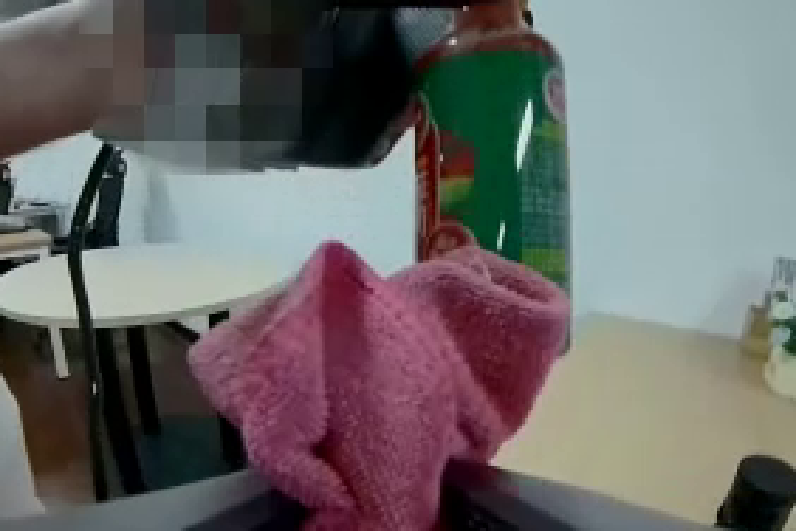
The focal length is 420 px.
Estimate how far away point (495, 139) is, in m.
0.122
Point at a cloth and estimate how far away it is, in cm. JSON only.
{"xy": [379, 439], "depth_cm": 8.3}
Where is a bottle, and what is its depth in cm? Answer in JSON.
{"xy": [495, 156], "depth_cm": 12.1}
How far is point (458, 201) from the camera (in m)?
0.124
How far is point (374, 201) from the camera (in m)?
1.362
